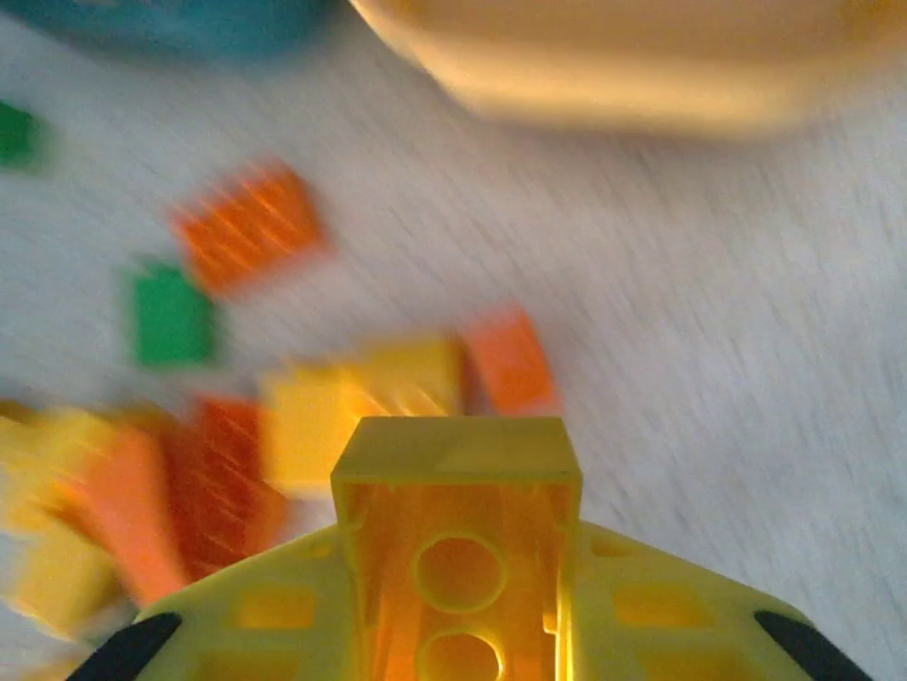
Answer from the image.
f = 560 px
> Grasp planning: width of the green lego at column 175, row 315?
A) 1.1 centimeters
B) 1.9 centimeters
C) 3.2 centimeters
C) 3.2 centimeters
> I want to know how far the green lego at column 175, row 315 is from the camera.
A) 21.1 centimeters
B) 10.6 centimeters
A) 21.1 centimeters
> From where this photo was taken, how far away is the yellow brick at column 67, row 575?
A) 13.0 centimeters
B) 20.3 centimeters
B) 20.3 centimeters
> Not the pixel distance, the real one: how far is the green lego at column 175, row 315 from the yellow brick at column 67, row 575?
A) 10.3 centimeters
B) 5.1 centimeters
A) 10.3 centimeters
